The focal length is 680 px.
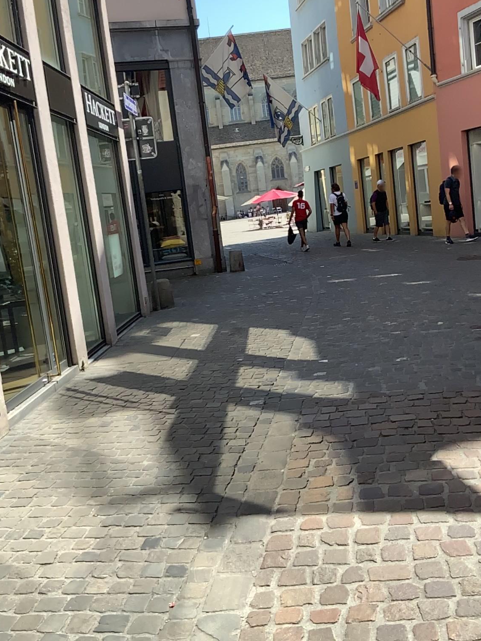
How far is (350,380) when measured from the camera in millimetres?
4733

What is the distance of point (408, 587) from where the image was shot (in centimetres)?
226

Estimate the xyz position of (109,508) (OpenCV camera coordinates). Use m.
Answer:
(-0.60, 0.86, 3.19)

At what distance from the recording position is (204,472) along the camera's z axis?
3.49 metres

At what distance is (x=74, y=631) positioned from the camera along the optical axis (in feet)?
7.47

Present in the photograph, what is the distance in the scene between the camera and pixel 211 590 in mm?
2436

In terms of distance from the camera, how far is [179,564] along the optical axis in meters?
2.62

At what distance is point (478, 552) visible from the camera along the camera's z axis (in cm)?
238

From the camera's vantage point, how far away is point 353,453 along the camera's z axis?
135 inches

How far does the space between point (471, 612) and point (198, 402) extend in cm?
281

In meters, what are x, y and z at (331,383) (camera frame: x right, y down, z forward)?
(0.64, 0.44, 4.73)

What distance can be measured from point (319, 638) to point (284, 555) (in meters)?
0.51

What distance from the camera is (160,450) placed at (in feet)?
12.7

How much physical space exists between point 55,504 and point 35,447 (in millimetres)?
952

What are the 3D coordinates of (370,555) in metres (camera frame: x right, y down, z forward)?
(0.47, 0.85, 2.48)
